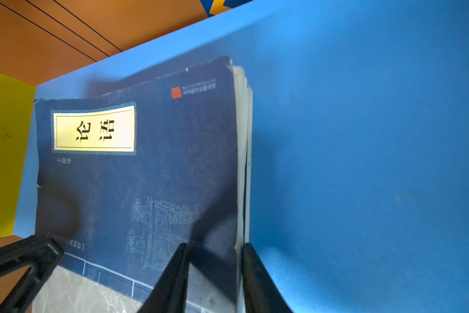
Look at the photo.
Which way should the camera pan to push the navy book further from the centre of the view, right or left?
right
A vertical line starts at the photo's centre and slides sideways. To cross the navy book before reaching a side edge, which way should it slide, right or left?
left
